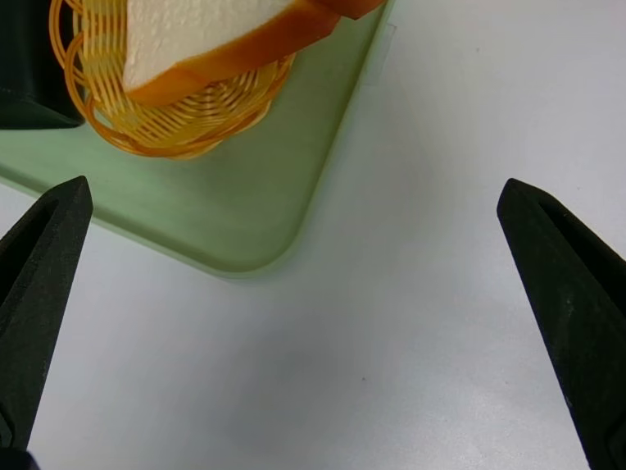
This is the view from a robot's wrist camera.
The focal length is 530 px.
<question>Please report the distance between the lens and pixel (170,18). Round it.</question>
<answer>21 centimeters</answer>
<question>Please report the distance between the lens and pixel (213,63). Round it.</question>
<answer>20 centimeters</answer>
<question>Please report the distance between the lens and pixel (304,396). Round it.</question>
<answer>25 centimeters</answer>
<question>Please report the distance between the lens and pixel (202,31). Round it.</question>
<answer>20 centimeters</answer>
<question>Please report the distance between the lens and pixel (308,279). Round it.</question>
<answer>25 centimeters</answer>
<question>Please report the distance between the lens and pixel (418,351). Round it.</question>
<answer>24 centimeters</answer>
